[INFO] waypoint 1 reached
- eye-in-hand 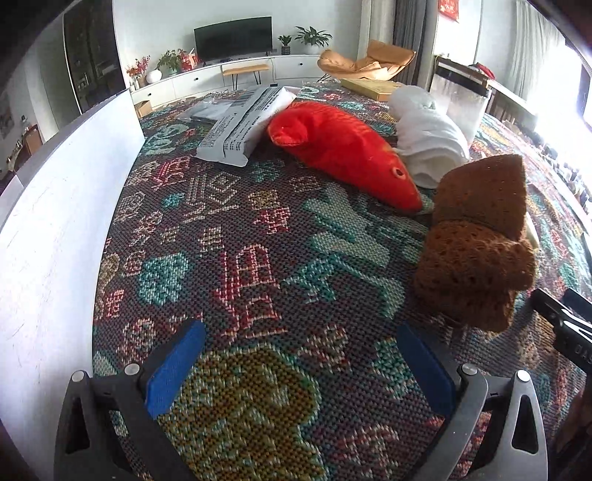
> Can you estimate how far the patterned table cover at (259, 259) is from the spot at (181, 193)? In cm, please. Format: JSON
{"result_cm": 11.0}
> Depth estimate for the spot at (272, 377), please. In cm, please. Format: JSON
{"result_cm": 10.2}
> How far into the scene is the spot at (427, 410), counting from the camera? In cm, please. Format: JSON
{"result_cm": 8.5}
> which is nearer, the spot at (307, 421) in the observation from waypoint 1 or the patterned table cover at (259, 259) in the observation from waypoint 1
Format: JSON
{"result": "spot at (307, 421) in the observation from waypoint 1"}
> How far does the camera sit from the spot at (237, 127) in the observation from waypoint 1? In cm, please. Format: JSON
{"result_cm": 19.1}
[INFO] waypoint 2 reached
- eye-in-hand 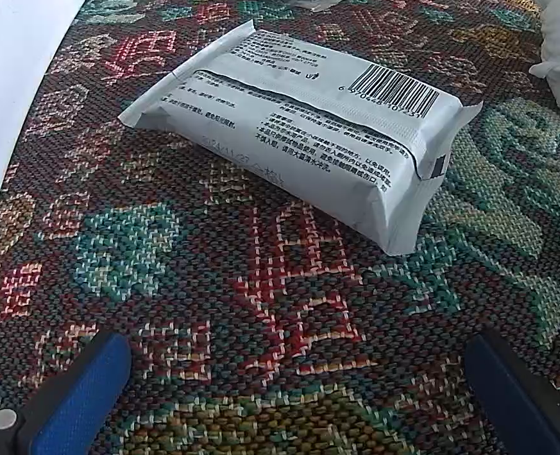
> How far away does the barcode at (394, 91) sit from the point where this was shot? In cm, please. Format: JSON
{"result_cm": 13.8}
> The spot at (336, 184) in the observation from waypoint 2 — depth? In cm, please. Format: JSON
{"result_cm": 11.7}
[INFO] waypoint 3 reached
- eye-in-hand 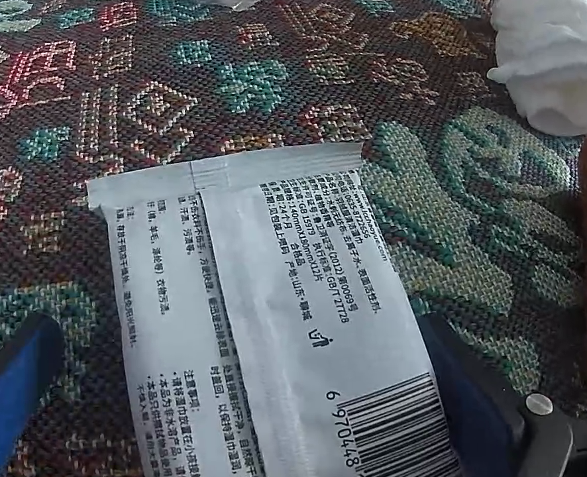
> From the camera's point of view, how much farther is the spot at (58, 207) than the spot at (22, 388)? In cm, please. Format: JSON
{"result_cm": 5.0}
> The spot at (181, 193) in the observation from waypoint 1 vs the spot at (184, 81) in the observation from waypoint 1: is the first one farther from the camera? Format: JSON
{"result": false}
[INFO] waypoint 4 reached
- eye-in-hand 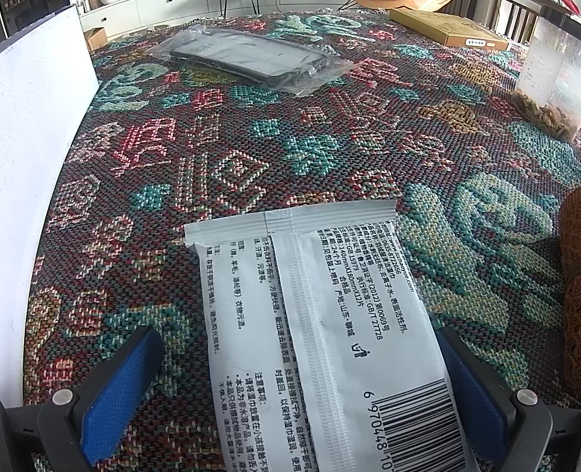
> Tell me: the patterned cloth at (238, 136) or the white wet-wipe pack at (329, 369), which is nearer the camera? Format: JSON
{"result": "white wet-wipe pack"}
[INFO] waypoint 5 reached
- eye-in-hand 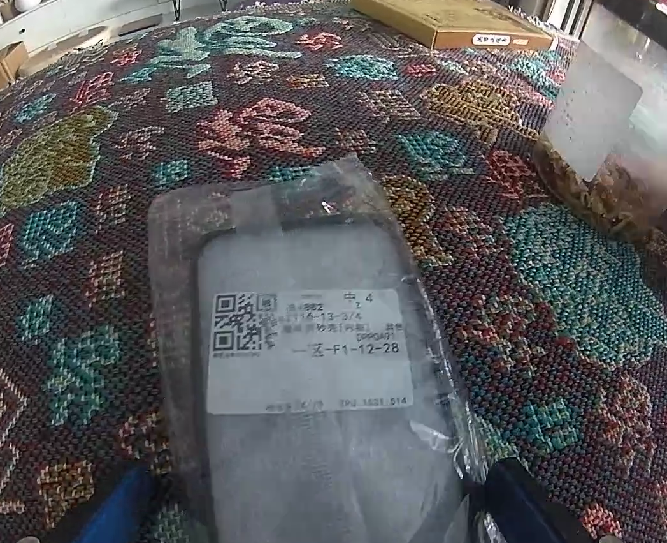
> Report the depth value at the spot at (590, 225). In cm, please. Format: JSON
{"result_cm": 16.8}
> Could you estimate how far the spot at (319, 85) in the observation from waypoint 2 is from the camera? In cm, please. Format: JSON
{"result_cm": 13.9}
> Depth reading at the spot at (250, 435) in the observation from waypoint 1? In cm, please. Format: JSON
{"result_cm": 8.3}
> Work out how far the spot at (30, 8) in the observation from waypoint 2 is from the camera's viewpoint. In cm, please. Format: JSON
{"result_cm": 17.9}
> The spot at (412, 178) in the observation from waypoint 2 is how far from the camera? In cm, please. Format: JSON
{"result_cm": 11.9}
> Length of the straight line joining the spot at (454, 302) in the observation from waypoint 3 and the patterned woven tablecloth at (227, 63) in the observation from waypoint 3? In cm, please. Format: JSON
{"result_cm": 13.7}
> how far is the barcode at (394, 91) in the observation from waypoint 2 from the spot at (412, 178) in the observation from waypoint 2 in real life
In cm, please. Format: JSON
{"result_cm": 4.0}
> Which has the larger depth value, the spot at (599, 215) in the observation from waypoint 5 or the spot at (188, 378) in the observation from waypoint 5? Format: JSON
{"result": "spot at (599, 215) in the observation from waypoint 5"}
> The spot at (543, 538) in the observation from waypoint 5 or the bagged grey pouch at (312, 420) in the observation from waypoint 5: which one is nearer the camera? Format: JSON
{"result": "spot at (543, 538) in the observation from waypoint 5"}
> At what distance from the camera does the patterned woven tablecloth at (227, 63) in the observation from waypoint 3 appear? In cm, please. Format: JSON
{"result_cm": 17.1}
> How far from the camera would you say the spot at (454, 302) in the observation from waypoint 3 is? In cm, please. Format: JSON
{"result_cm": 12.4}
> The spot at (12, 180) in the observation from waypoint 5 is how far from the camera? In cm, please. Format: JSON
{"result_cm": 17.8}
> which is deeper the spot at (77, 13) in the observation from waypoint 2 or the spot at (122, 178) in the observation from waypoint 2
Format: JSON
{"result": "spot at (77, 13) in the observation from waypoint 2"}
